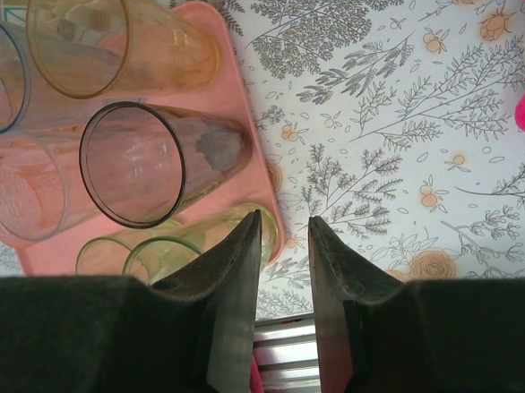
In the photo, does the tray at (52,256) appear to the left of the hand?
yep
How much does the wrist need to advance for the fingertips to be even with the tray at (52,256)? Reply in plain English.
The along-axis distance from the fingertips to the tray at (52,256) works out to 13.4 centimetres.
